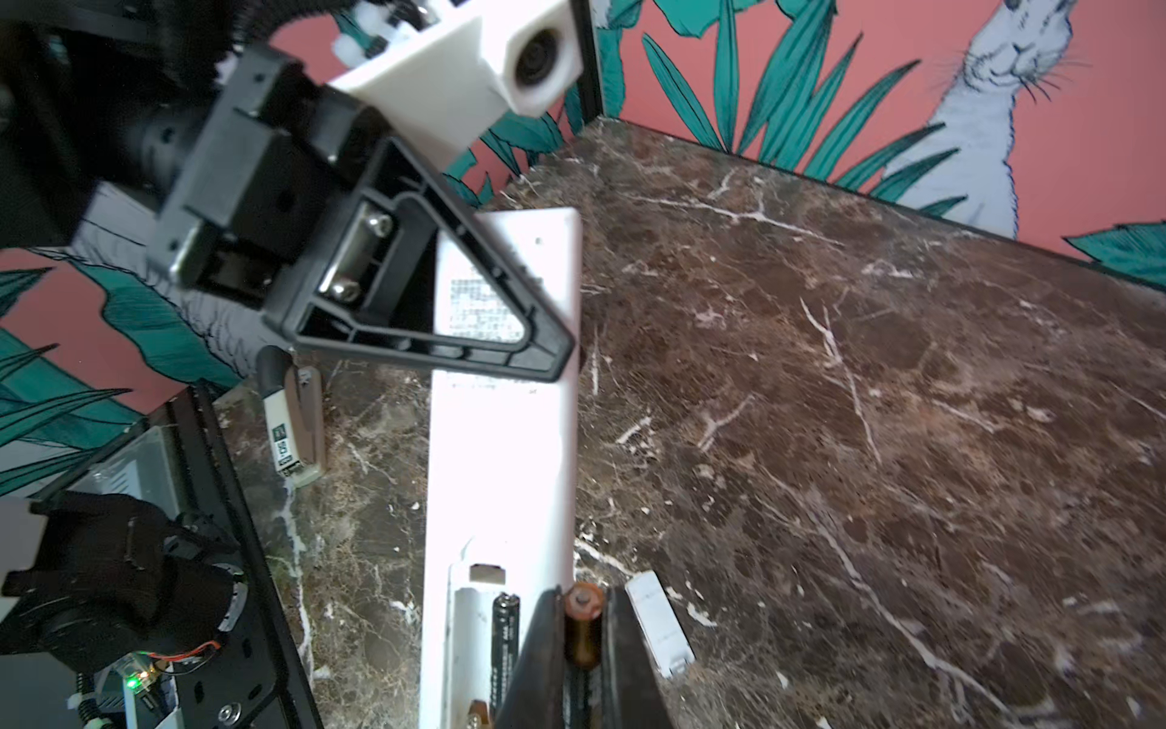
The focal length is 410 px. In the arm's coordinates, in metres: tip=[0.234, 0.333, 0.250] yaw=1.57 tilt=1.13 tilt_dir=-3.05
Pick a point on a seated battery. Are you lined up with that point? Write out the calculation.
Seated battery: at (506, 630)
Going straight down, the gripper lands at: (641, 679)
Error right in the image ~ -0.027 m
Error up in the image ~ 0.002 m
Image right, in the arm's axes = (cos(yaw), sin(yaw)) = (cos(1.57), sin(1.57)) = (0.001, 1.000)
Image up, in the arm's axes = (-sin(yaw), cos(yaw)) = (-1.000, 0.001)
Move = error right * image right + error up * image up = -0.027 * (0.001, 1.000) + 0.002 * (-1.000, 0.001) = (-0.002, -0.027) m
Target = tip + move = (0.234, 0.333) + (-0.002, -0.027) = (0.232, 0.306) m
Length of the move = sqrt((-0.002)**2 + (-0.027)**2) = 0.027 m
Lined up (within 0.02 m)? 0.027 >= 0.02, so no
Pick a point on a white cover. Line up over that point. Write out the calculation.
White cover: at (659, 621)
Going straight down, the gripper lands at: (641, 679)
Error right in the image ~ 0.017 m
Error up in the image ~ 0.032 m
Image right, in the arm's axes = (cos(yaw), sin(yaw)) = (cos(1.57), sin(1.57)) = (0.001, 1.000)
Image up, in the arm's axes = (-sin(yaw), cos(yaw)) = (-1.000, 0.001)
Move = error right * image right + error up * image up = 0.017 * (0.001, 1.000) + 0.032 * (-1.000, 0.001) = (-0.032, 0.017) m
Target = tip + move = (0.234, 0.333) + (-0.032, 0.017) = (0.202, 0.350) m
Length of the move = sqrt((-0.032)**2 + 0.017**2) = 0.036 m
Lined up before moving (within 0.02 m)? 0.036 >= 0.02, so no
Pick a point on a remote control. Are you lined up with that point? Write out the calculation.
Remote control: at (504, 454)
Going straight down, the gripper lands at: (641, 679)
Error right in the image ~ -0.023 m
Error up in the image ~ 0.044 m
Image right, in the arm's axes = (cos(yaw), sin(yaw)) = (cos(1.57), sin(1.57)) = (0.001, 1.000)
Image up, in the arm's axes = (-sin(yaw), cos(yaw)) = (-1.000, 0.001)
Move = error right * image right + error up * image up = -0.023 * (0.001, 1.000) + 0.044 * (-1.000, 0.001) = (-0.044, -0.023) m
Target = tip + move = (0.234, 0.333) + (-0.044, -0.023) = (0.190, 0.310) m
Length of the move = sqrt((-0.044)**2 + (-0.023)**2) = 0.050 m
Lined up (within 0.02 m)? 0.050 >= 0.02, so no
